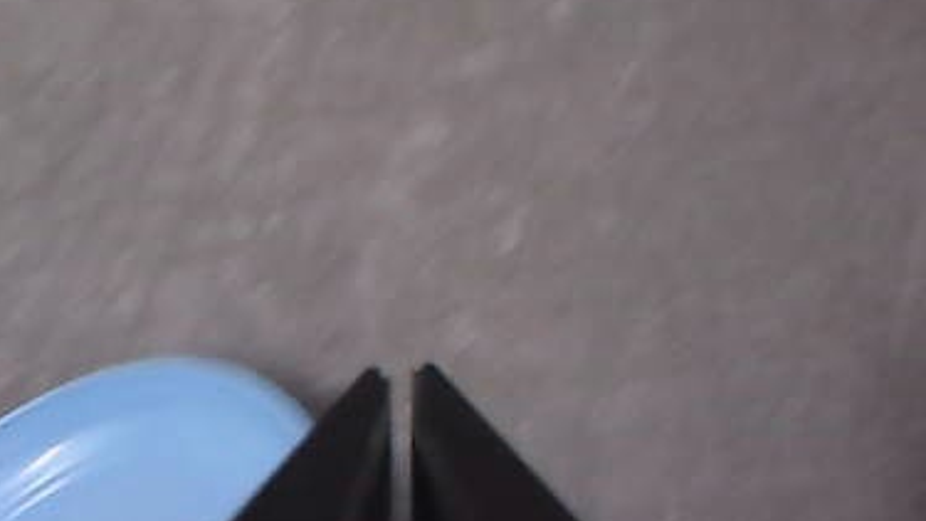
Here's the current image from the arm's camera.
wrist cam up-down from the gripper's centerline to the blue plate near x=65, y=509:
down by 18.1cm
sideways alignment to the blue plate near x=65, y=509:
left by 11.1cm
